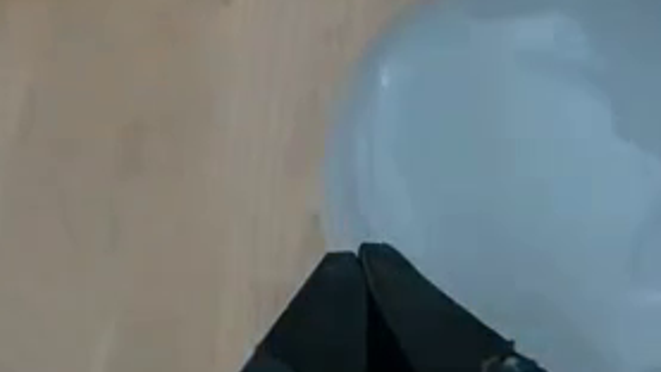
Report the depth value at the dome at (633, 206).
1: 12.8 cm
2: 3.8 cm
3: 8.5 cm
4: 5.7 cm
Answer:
1: 12.8 cm
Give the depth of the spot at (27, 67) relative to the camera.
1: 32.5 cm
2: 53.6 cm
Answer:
1: 32.5 cm
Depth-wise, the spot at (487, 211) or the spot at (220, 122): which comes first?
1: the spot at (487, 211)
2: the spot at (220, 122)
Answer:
1: the spot at (487, 211)
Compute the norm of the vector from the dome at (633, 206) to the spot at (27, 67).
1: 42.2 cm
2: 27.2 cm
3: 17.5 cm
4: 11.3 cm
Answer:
2: 27.2 cm
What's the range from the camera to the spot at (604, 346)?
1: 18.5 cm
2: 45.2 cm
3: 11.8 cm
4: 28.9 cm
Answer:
3: 11.8 cm
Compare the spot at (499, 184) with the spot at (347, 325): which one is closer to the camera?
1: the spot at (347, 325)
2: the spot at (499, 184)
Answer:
1: the spot at (347, 325)
